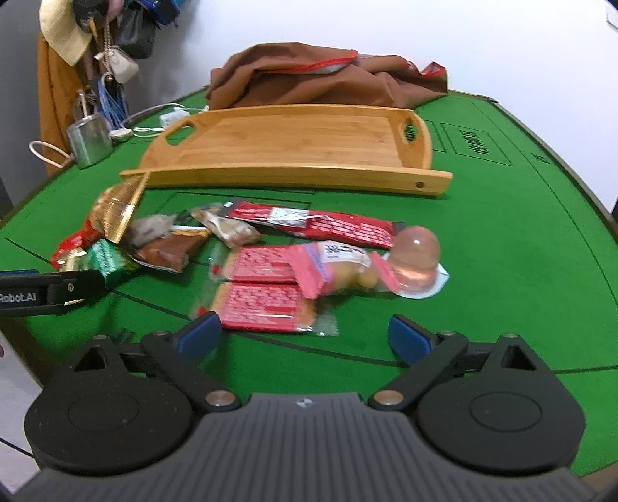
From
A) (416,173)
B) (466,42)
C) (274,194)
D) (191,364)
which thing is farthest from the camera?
(466,42)

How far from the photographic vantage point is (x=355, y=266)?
0.167 m

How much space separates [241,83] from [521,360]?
529 mm

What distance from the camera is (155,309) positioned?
0.181m

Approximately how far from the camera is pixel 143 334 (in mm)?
165

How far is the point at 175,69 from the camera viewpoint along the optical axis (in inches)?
36.38

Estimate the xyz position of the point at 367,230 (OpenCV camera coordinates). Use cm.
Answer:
(4.8, -1.2, 21.8)

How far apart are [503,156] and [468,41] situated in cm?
58.8

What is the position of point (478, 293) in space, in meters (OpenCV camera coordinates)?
(0.124, 0.034, 0.176)

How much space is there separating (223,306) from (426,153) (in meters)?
0.240

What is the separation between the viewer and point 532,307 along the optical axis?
160mm

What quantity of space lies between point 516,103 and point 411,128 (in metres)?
0.655

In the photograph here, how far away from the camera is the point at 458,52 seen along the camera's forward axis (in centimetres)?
64.7

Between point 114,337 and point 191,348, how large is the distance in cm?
10.9

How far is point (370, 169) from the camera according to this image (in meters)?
0.255

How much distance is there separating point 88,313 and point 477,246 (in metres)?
0.323

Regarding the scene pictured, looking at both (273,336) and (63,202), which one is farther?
(63,202)

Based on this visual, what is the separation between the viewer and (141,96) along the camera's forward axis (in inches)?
40.71

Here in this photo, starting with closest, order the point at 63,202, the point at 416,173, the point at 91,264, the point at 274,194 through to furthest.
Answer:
the point at 91,264
the point at 416,173
the point at 274,194
the point at 63,202

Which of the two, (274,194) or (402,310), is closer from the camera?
(402,310)

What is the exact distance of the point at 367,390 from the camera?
134mm

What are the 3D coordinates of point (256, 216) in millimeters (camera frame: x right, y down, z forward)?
(-38, -24, 227)
